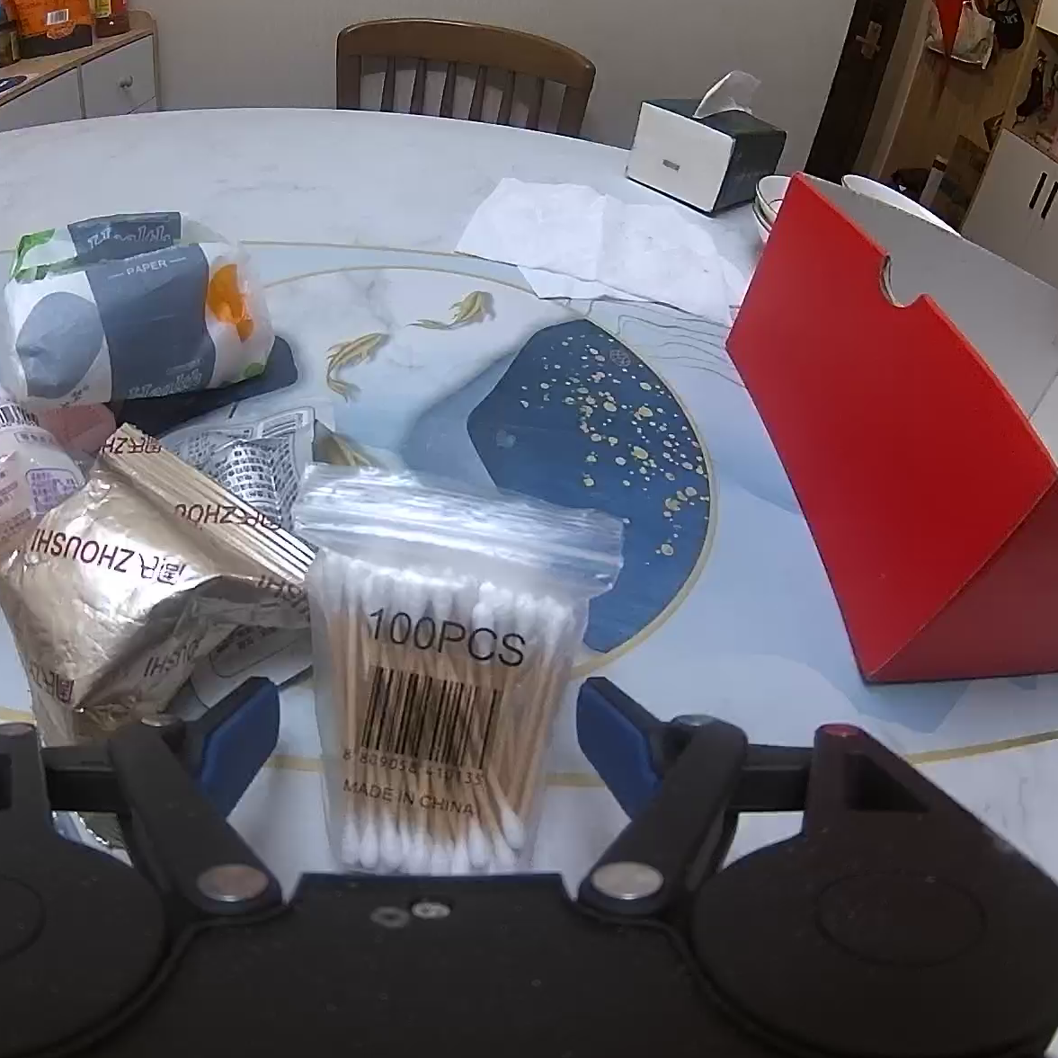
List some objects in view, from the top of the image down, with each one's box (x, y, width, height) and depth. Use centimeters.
- wooden chair: [337, 19, 258, 118], 90.6 cm
- tissue box: [627, 99, 159, 115], 42.5 cm
- white paper napkin: [457, 179, 283, 146], 38.0 cm

